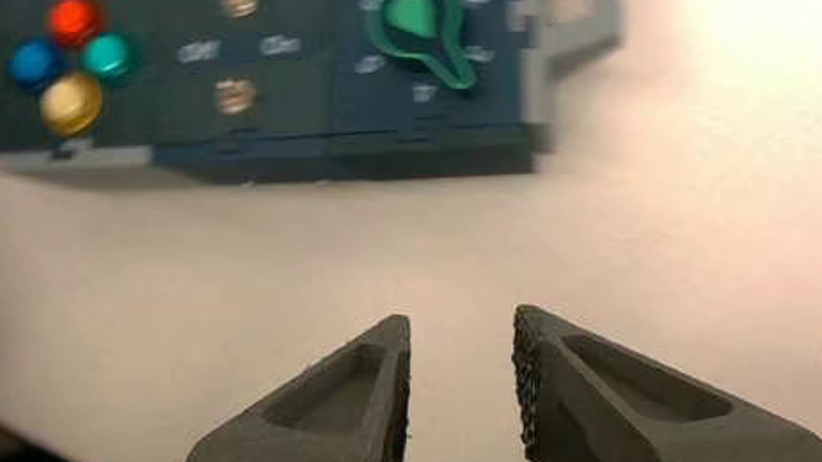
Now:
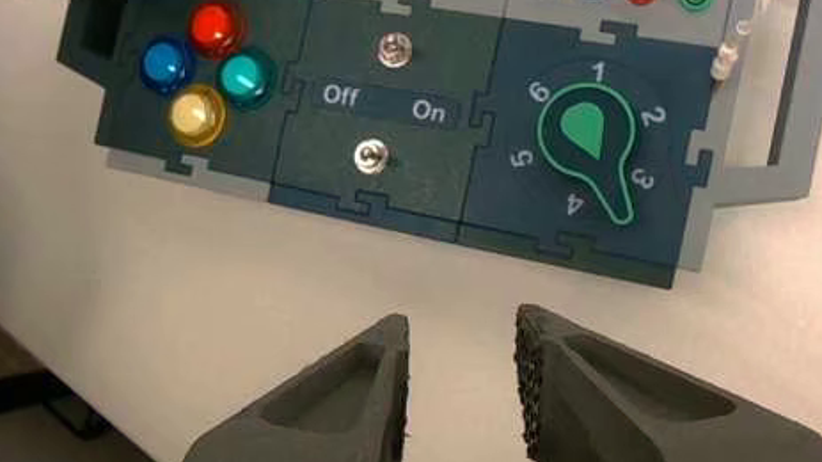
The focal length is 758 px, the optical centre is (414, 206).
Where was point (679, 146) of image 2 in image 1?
[501, 16]
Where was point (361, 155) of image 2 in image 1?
[227, 98]
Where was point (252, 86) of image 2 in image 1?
[118, 63]
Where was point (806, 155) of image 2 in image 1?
[615, 2]
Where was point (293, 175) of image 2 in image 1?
[170, 132]
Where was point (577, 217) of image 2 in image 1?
[430, 103]
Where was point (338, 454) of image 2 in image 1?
on the gripper
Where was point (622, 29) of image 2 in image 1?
out of view
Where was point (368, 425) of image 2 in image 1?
on the gripper
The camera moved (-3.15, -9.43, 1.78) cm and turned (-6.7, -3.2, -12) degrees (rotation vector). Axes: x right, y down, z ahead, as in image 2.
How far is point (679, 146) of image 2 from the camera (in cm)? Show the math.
Match in image 1: (501, 16)
Lens distortion: small
With the camera's turn undone = (501, 16) rotated by (6.7, 3.2, 12) degrees = (597, -55)
Shift in y = -55 - 146 = -201 px
Pixels from centre = -55 - 206 = -261 px
Depth = (focal length * move down - pixels from centre * move ahead) / shift = (758 * (-9.43) - (-261) * 1.78) / (-201) = (-7147.94 - (-464.58)) / (-201) = -6683.36 / (-201) = 33.3 cm
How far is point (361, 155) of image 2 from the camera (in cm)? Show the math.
Match in image 1: (227, 98)
Lens distortion: small
With the camera's turn undone = (227, 98) rotated by (6.7, 3.2, 12) degrees = (303, -25)
Shift in y = -25 - 155 = -180 px
Pixels from centre = -25 - 206 = -231 px
Depth = (focal length * move down - pixels from centre * move ahead) / shift = (758 * (-9.43) - (-231) * 1.78) / (-180) = (-7147.94 - (-411.18)) / (-180) = -6736.76 / (-180) = 37.4 cm
